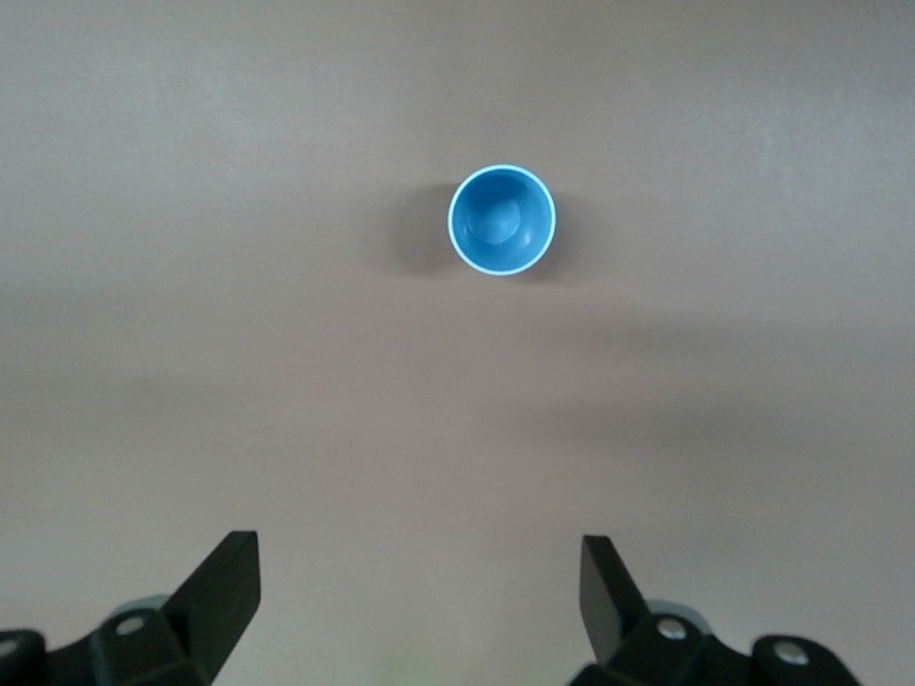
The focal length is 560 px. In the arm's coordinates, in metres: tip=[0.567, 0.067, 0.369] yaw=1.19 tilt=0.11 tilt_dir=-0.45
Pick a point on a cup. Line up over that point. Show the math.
Cup: at (502, 219)
Where the gripper would land: (448, 320)
Gap right in the image ~ 0.051 m
Gap up in the image ~ 0.093 m
Image right, in the arm's axes = (cos(yaw), sin(yaw)) = (cos(1.19), sin(1.19)) = (0.372, 0.928)
Image up, in the arm's axes = (-sin(yaw), cos(yaw)) = (-0.928, 0.372)
Move = gap right * image right + gap up * image up = 0.051 * (0.372, 0.928) + 0.093 * (-0.928, 0.372) = (-0.067, 0.082) m
New position = tip + move = (0.567, 0.067) + (-0.067, 0.082) = (0.500, 0.149) m
Distance to move = sqrt((-0.067)**2 + 0.082**2) = 0.106 m
Lined up before moving (within 0.02 m)? 0.106 >= 0.02, so no
